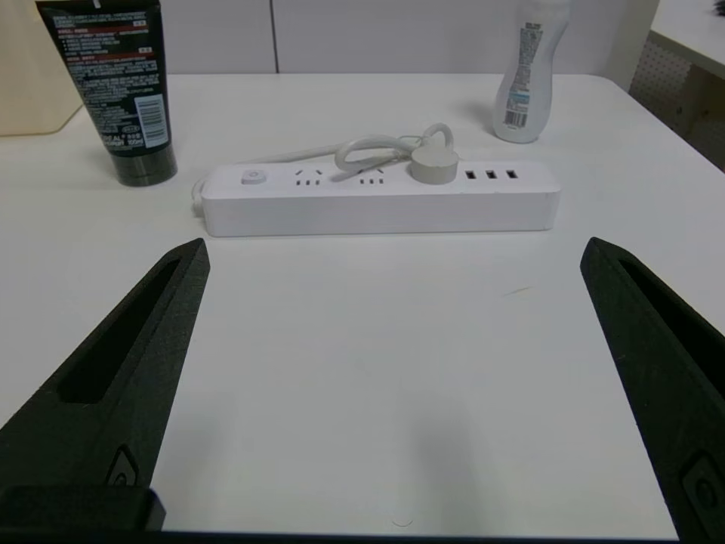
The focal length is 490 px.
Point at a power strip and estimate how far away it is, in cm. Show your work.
Position in the image: (377, 198)
Opposite edges: (197, 183), (552, 175)
Size in pixels = sqrt((552 - 197)**2 + (183 - 175)**2) = 355 px
Physical size ~ 23.9 cm
Depth = focal length * physical size / size in pixels = 490 * 23.9 / 355 = 33.0 cm
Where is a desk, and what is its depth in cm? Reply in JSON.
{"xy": [355, 378], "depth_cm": 24.0}
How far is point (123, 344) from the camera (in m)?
0.09
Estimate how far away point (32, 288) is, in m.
0.29
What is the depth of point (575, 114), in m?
0.50
